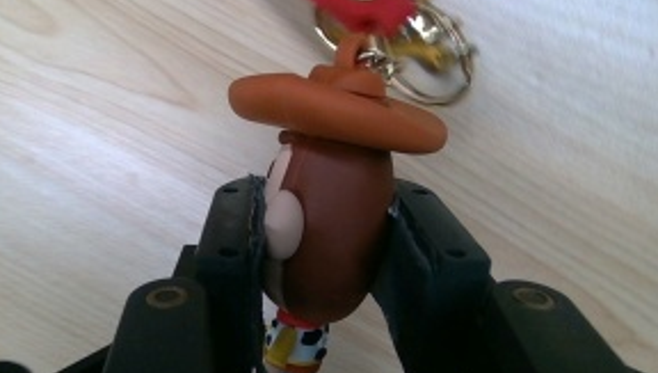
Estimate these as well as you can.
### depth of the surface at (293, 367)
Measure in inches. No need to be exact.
4 inches.

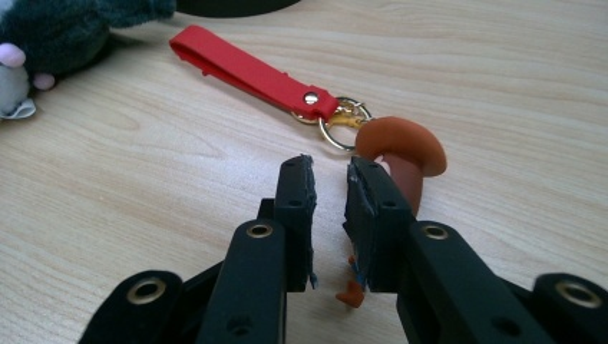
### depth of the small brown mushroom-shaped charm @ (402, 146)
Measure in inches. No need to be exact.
5 inches.

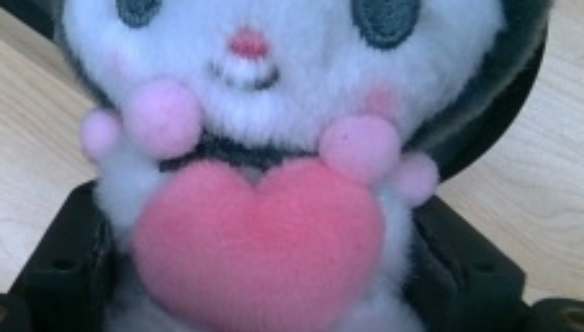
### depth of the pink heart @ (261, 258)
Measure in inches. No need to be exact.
3 inches.

